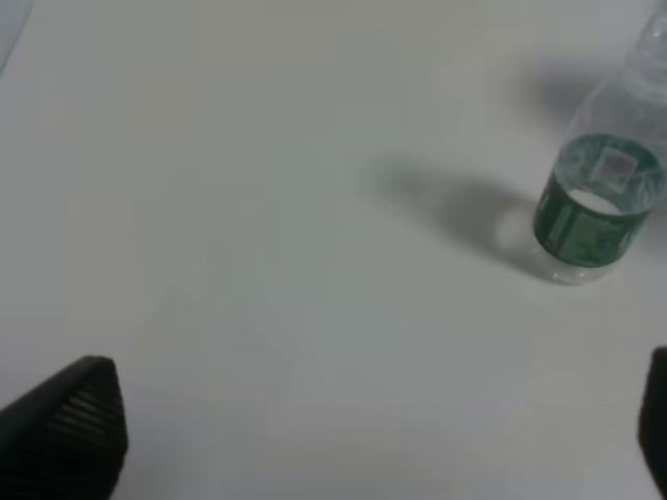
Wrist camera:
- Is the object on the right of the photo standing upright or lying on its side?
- It is standing upright.
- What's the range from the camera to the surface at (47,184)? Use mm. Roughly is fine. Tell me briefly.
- 440 mm from the camera.
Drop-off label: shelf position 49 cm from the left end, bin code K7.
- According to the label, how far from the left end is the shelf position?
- 49 cm
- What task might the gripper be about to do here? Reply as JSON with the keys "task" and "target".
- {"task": "possibly reaching for or picking up an object", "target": "clear plastic bottle with a green label"}
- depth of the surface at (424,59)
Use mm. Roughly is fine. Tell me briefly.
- Approximately 526 mm.
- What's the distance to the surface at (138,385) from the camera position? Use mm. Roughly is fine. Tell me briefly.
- About 348 mm from the camera.
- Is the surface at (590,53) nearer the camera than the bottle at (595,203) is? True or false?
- false
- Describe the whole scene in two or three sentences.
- A clear plastic bottle with a green label stands on a plain, pale surface towards the right, casting soft shadows. Dark gripper fingers show at the lower left and right edges. The rest of the surface is mostly empty.
